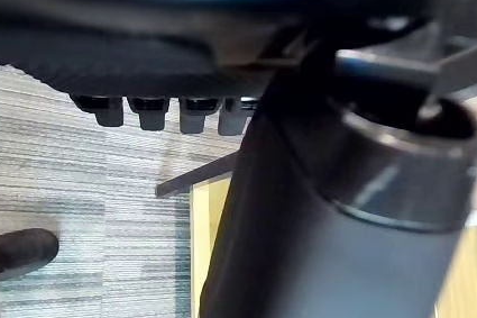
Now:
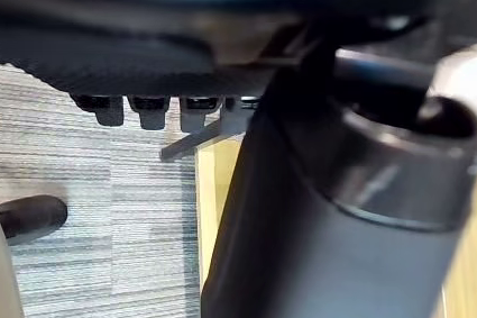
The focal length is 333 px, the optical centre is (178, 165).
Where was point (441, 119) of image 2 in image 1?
on the gripper
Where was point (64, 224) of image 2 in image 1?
[54, 259]
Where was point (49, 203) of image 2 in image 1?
[41, 237]
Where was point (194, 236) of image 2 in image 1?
[187, 274]
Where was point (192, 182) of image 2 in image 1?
[186, 219]
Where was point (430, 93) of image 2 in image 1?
on the gripper
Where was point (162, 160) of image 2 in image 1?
[157, 196]
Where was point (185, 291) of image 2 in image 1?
out of view
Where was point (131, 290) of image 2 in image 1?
out of view
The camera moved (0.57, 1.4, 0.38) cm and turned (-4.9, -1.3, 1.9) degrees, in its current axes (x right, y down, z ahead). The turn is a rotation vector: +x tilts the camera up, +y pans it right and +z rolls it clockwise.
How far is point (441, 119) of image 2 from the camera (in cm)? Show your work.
Same point in image 1: it moves with the camera, so can't triangulate
Depth by eye ≈ 4.4 cm
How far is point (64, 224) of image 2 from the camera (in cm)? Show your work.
Same point in image 1: (54, 259)
Lens distortion: small
With the camera's turn undone = (54, 259) rotated by (4.9, 1.3, -1.9) degrees = (68, 232)
Disparity in y = 232 - 224 = 8 px, too small to triangulate
Depth by eye ≈ 53.8 cm
